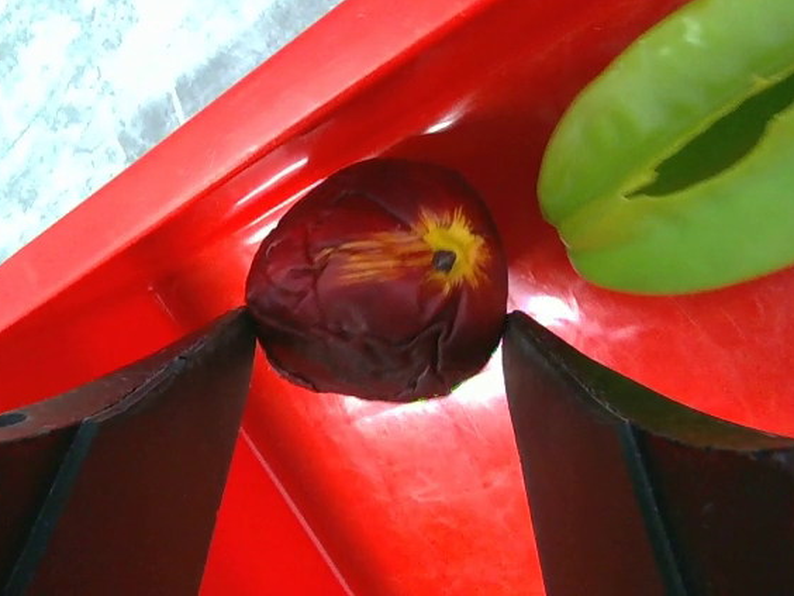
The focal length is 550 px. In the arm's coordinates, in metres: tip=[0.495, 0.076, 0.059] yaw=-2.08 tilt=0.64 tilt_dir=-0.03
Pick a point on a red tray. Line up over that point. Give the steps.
Red tray: pixel (420, 512)
Where the gripper would land: (375, 323)
Gap right in the picture ≈ 0.001 m
Gap up in the picture ≈ -0.098 m
Picture right, in the arm's axes = (cos(yaw), sin(yaw)) = (cos(-2.08), sin(-2.08)) = (-0.487, -0.873)
Picture up, in the arm's axes = (-sin(yaw), cos(yaw)) = (0.873, -0.487)
Move = gap right × picture right + gap up × picture up = 0.001 × (-0.487, -0.873) + (-0.098) × (0.873, -0.487) = (-0.086, 0.047) m
New position = tip + move = (0.495, 0.076) + (-0.086, 0.047) = (0.409, 0.123) m
Length of the move = √((-0.086)² + 0.047²) = 0.098 m
Lined up already (within 0.02 m)? 0.098 ≥ 0.02, so no
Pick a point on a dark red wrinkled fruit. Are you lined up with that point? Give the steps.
Dark red wrinkled fruit: pixel (376, 282)
Where the gripper would land: (375, 323)
Gap right in the picture ≈ 0.010 m
Gap up in the picture ≈ 0.021 m
Picture right, in the arm's axes = (cos(yaw), sin(yaw)) = (cos(-2.08), sin(-2.08)) = (-0.487, -0.873)
Picture up, in the arm's axes = (-sin(yaw), cos(yaw)) = (0.873, -0.487)
Move = gap right × picture right + gap up × picture up = 0.010 × (-0.487, -0.873) + 0.021 × (0.873, -0.487) = (0.013, -0.019) m
New position = tip + move = (0.495, 0.076) + (0.013, -0.019) = (0.508, 0.057) m
Length of the move = √(0.013² + (-0.019)²) = 0.023 m
Lined up (within 0.02 m)? 0.023 ≥ 0.02, so no
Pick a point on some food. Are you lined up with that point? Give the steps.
Food: pixel (689, 169)
Where the gripper would land: (375, 323)
Gap right in the picture ≈ 0.068 m
Gap up in the picture ≈ 0.047 m
Picture right, in the arm's axes = (cos(yaw), sin(yaw)) = (cos(-2.08), sin(-2.08)) = (-0.487, -0.873)
Picture up, in the arm's axes = (-sin(yaw), cos(yaw)) = (0.873, -0.487)
Move = gap right × picture right + gap up × picture up = 0.068 × (-0.487, -0.873) + 0.047 × (0.873, -0.487) = (0.008, -0.082) m
New position = tip + move = (0.495, 0.076) + (0.008, -0.082) = (0.503, -0.006) m
Length of the move = √(0.008² + (-0.082)²) = 0.082 m
Lined up (within 0.02 m)? 0.082 ≥ 0.02, so no
